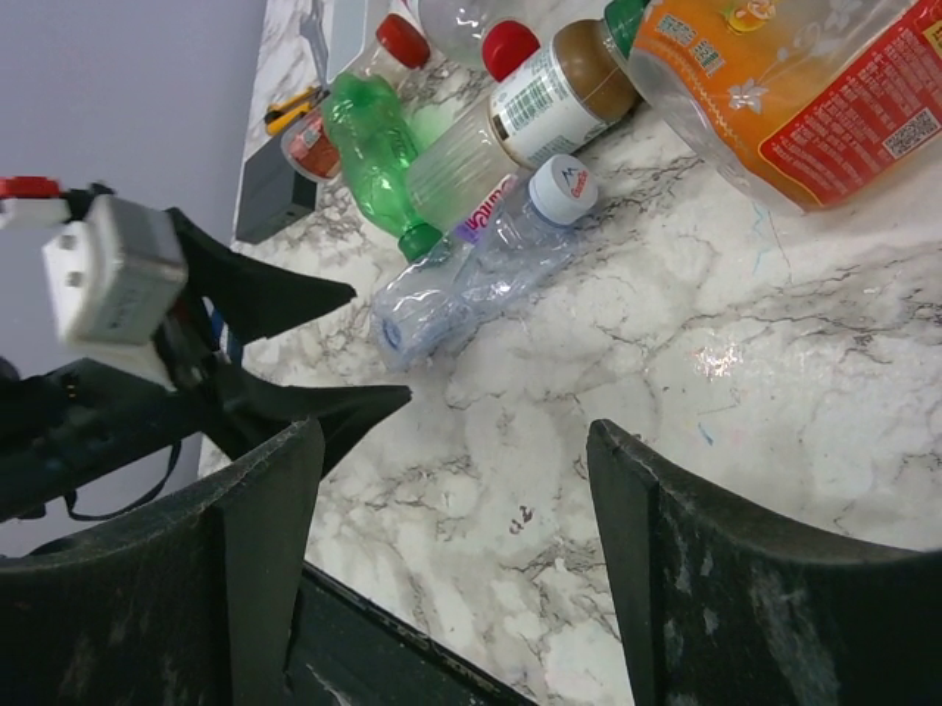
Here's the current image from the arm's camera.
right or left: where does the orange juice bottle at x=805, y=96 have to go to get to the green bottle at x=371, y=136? left
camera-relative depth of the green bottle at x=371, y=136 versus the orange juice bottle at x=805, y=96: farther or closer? farther
